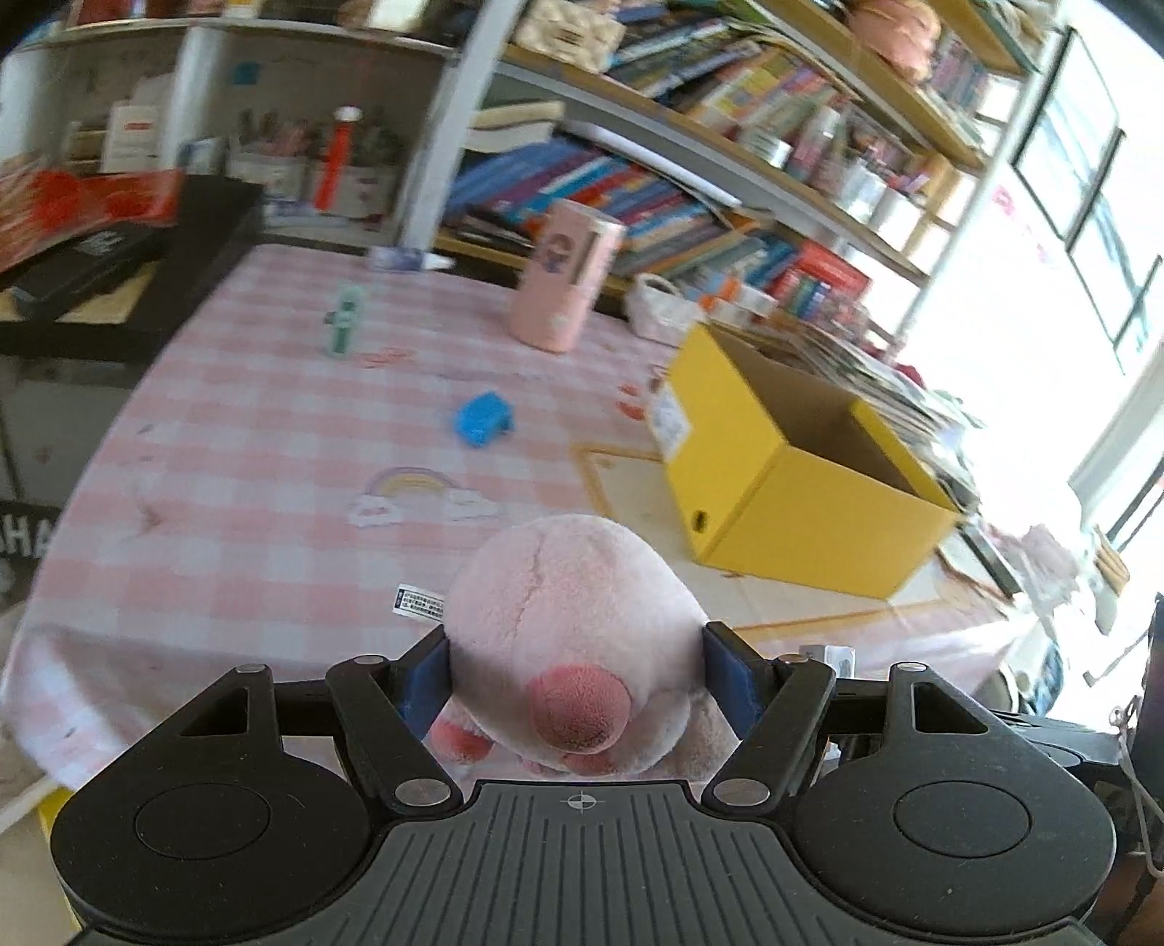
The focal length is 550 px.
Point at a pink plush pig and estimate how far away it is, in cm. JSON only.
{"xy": [572, 619], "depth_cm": 11.5}
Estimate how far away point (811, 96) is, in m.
0.67
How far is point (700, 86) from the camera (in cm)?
64.7
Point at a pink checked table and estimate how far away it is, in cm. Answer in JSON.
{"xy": [277, 466], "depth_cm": 31.1}
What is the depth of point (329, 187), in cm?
55.2
